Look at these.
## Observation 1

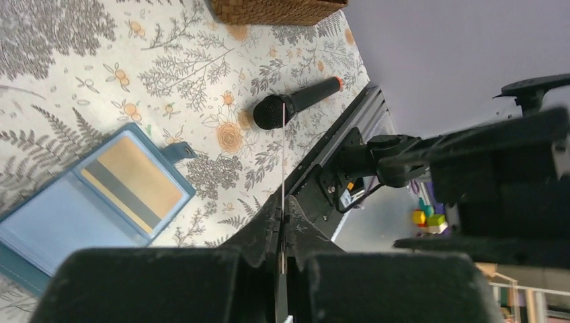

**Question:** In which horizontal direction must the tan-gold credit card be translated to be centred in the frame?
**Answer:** right

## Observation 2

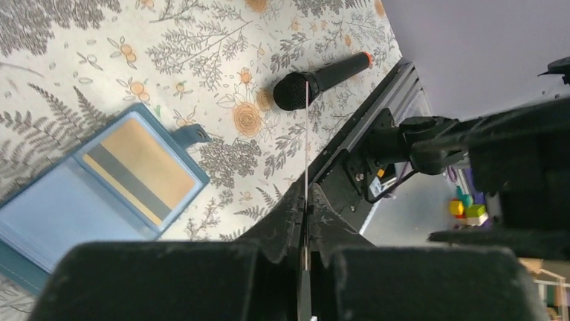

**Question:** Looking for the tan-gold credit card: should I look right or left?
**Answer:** left

